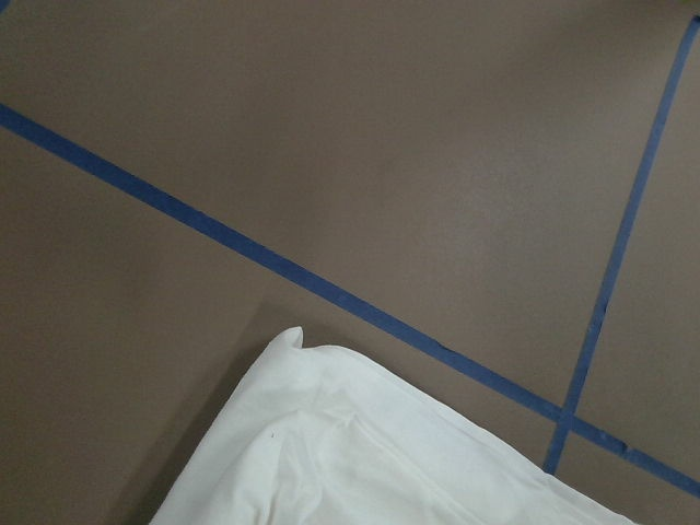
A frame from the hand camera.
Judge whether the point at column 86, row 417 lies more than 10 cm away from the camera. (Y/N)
Y
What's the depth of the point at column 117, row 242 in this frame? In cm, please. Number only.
26.0
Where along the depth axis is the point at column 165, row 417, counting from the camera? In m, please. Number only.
0.255
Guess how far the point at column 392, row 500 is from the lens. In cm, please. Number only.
27.6
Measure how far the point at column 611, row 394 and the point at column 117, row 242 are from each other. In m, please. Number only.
0.318
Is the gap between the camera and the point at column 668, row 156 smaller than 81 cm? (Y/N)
Y
